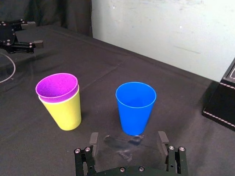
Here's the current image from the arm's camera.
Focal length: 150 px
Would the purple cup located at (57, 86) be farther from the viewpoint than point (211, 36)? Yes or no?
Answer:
No
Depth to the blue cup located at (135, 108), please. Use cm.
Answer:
About 20.5 cm from the camera.
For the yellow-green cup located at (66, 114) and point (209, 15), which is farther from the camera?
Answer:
Probably point (209, 15).
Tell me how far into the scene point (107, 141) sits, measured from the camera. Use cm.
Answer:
It's 25.5 cm away.
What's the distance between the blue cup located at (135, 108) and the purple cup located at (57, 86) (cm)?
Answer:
Straight line: 14.7 cm.
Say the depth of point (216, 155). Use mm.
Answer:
Estimated at 236 mm.
